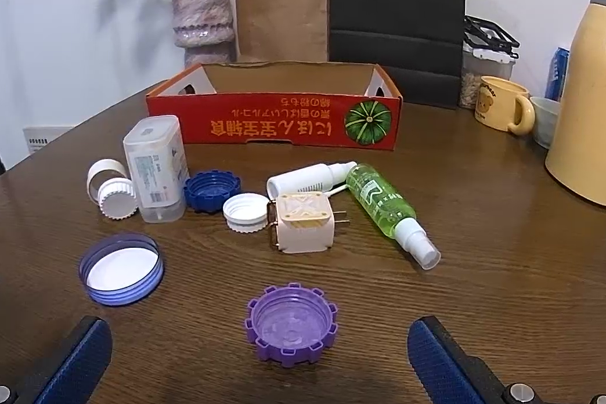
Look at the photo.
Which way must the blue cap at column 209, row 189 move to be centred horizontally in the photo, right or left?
right
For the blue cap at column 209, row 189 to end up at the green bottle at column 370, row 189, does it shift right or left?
right
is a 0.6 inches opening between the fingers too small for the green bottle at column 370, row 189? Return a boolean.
true
